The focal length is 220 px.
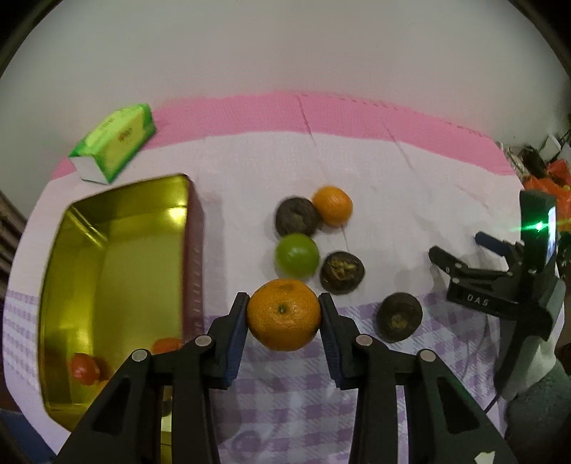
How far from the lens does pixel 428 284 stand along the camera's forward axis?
0.187 meters

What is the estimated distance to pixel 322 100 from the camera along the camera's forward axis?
0.355 meters

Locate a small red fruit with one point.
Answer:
(84,369)

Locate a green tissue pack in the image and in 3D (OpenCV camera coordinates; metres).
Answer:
(114,141), at (-0.241, -0.143, 0.217)

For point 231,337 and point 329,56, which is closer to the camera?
point 231,337

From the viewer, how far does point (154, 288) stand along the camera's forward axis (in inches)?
6.80

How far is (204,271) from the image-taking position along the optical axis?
0.186 metres

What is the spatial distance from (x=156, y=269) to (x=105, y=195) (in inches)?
4.00

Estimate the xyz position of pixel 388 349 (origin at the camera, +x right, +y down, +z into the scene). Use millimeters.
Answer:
(39, 40, 69)

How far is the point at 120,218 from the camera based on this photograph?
20.6cm

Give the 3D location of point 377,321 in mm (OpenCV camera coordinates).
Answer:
(76, 65, 161)

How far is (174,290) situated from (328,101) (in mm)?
402

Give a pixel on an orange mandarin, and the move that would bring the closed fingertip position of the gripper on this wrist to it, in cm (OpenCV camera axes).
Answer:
(283, 314), offset (0.0, -0.2, -3.3)

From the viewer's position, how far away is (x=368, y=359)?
0.067m

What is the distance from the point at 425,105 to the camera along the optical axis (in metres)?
0.361

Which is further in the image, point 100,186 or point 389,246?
point 100,186

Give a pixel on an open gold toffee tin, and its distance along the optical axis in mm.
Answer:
(107, 278), 171 mm

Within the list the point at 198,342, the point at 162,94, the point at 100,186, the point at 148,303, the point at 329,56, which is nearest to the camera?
the point at 198,342

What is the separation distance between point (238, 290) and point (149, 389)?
5.05 inches

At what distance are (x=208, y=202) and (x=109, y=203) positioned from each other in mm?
118

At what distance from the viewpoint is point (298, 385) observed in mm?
143
